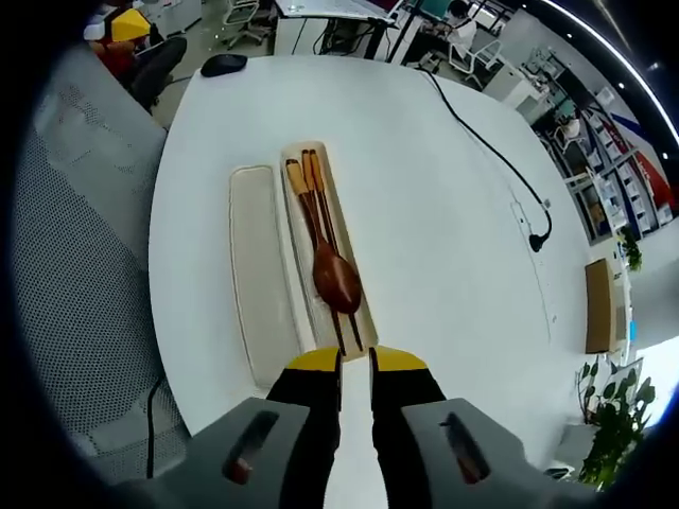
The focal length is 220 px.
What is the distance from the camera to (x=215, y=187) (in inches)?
8.65

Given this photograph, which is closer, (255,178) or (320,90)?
(255,178)

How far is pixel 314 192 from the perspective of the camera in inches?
9.35

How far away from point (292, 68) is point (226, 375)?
514mm

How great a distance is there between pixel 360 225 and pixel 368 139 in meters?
0.144

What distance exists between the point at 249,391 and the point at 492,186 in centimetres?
48.1

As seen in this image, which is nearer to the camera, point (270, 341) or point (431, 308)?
point (270, 341)

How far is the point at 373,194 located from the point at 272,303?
17.1cm

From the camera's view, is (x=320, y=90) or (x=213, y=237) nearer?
(x=213, y=237)

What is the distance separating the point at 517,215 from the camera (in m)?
0.348

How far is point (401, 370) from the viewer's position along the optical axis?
8.3cm

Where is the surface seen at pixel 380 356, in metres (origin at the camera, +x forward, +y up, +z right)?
(0.094, -0.050, 0.013)

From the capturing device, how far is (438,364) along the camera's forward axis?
0.218 meters

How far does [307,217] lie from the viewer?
22.8 centimetres

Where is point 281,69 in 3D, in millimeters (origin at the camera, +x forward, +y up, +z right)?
(325, 358, -138)

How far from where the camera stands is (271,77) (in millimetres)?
308

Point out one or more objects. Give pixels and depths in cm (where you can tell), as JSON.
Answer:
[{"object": "round white table", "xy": [424, 244], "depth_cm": 26.3}, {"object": "dark mouse", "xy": [225, 64]}, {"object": "cardboard box", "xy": [596, 308]}, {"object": "brown wooden spoon", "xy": [336, 281], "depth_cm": 19.4}, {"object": "long tan cutlery case", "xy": [297, 150], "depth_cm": 25.2}, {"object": "black cable", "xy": [493, 148]}]

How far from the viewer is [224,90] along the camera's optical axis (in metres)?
0.275
